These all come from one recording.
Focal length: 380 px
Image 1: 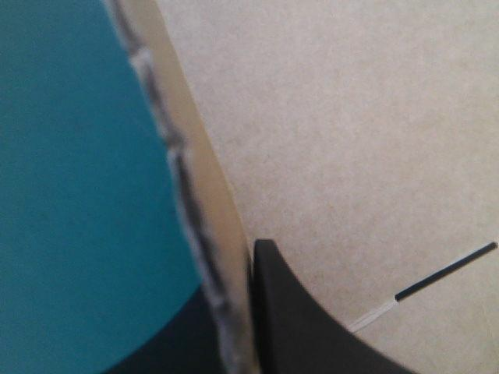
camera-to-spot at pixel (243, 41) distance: 216 millimeters
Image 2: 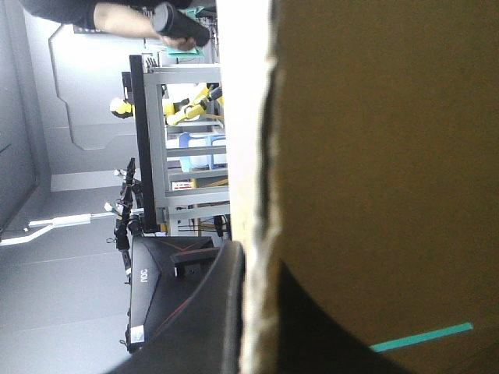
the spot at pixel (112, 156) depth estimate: 4455 millimeters
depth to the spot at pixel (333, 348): 65 millimeters
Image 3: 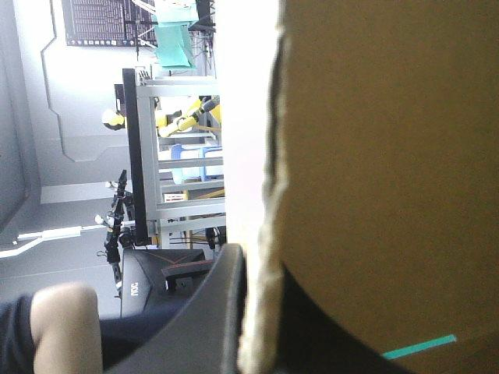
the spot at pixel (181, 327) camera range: 73 millimeters
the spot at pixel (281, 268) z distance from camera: 94 millimeters
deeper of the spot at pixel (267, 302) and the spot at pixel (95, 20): The spot at pixel (95, 20)
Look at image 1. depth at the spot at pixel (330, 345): 66 millimeters
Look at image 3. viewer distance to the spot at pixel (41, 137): 4297 millimeters
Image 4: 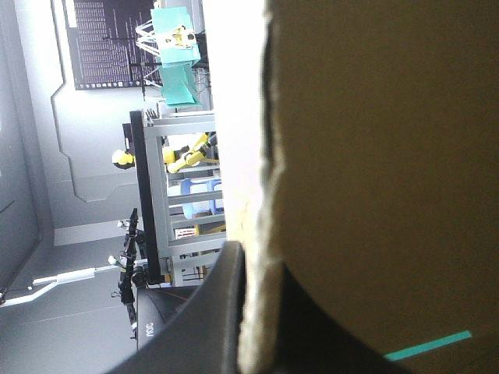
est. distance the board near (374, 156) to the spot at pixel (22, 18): 4983 millimeters
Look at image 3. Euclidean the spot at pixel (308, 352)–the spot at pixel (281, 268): 31 millimeters
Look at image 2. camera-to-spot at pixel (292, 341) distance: 67 millimeters
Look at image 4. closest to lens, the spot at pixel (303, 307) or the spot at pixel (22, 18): The spot at pixel (303, 307)
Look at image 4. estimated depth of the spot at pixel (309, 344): 66 millimeters
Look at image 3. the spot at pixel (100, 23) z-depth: 4112 millimeters
